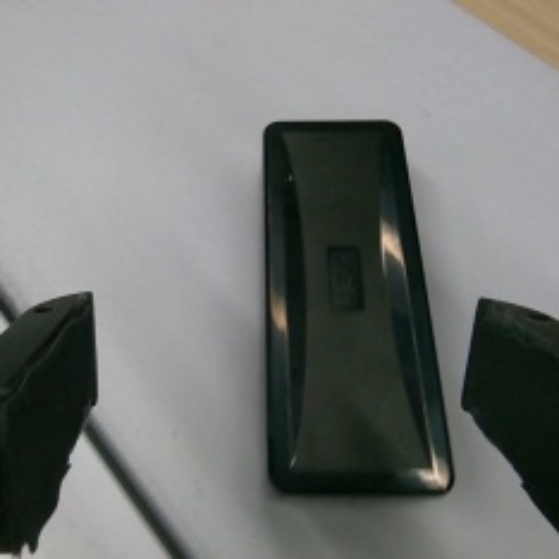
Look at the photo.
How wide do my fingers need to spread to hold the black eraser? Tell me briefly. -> About 4.6 cm, judging by the image.
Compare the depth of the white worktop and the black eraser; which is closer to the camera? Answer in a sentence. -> It's the black eraser.
